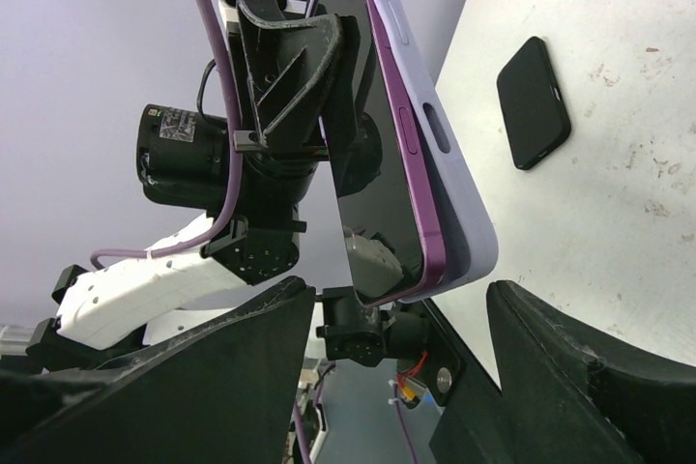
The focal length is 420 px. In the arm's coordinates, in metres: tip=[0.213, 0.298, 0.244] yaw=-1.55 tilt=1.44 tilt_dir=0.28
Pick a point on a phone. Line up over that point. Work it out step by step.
Phone: pixel (372, 194)
Going straight down, the gripper lands at: (401, 283)
Error right in the image: about -0.004 m
Error up in the image: about 0.035 m
Image right, in the arm's axes = (cos(yaw), sin(yaw)) = (cos(-1.55), sin(-1.55)) = (0.021, -1.000)
Image up, in the arm's axes = (-sin(yaw), cos(yaw)) = (1.000, 0.021)
Move = error right * image right + error up * image up = -0.004 * (0.021, -1.000) + 0.035 * (1.000, 0.021) = (0.035, 0.005) m
Target = tip + move = (0.213, 0.298) + (0.035, 0.005) = (0.248, 0.303) m
Distance to move = sqrt(0.035^2 + 0.005^2) = 0.035 m
Lined up already (within 0.02 m)? 0.035 >= 0.02, so no
